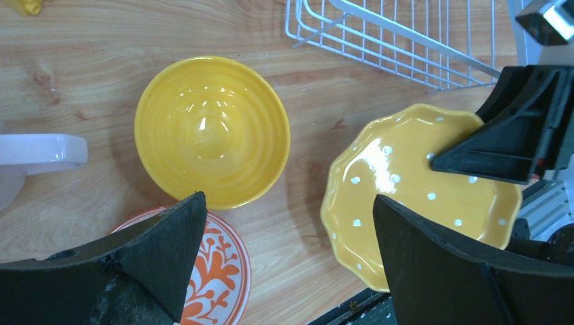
Question for the scene: gripper goes 6.4 cm ahead in its facing direction — is the yellow dotted plate at (381,166) still beyond it?
a. Yes
b. No
a. Yes
Estimate the straight-line distance from the gripper tips to the yellow bowl at (212,132).
a. 7.9 cm
b. 4.5 cm
c. 14.1 cm
c. 14.1 cm
how far is the yellow dotted plate at (381,166) off the gripper centerline, left or right?
a. left by 8.8 cm
b. right by 8.8 cm
b. right by 8.8 cm
